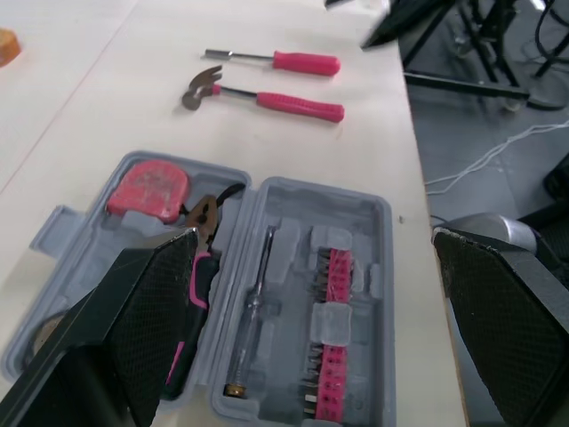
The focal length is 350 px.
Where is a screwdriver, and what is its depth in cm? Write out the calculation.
Location: (300, 62)
Edges: (205, 52), (340, 67)
Apparent size = sqrt((340 - 205)**2 + (67 - 52)**2) = 136 px
True size ~ 17.4 cm
Distance = focal length * true size / apparent size = 350 * 17.4 / 136 = 44.8 cm
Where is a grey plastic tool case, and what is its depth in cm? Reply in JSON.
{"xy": [313, 217], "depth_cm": 30.7}
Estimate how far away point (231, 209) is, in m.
0.297
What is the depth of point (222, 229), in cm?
28.5
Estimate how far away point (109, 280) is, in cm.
6.6
